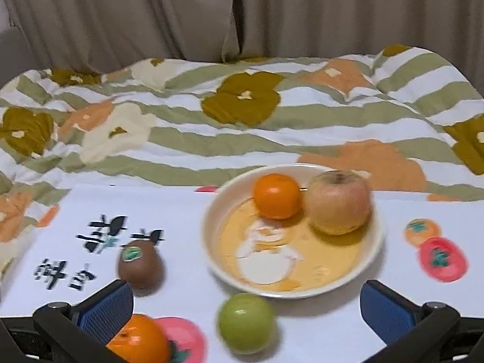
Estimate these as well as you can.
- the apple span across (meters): 0.074
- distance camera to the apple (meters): 0.348
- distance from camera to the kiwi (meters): 0.357
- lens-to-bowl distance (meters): 0.348
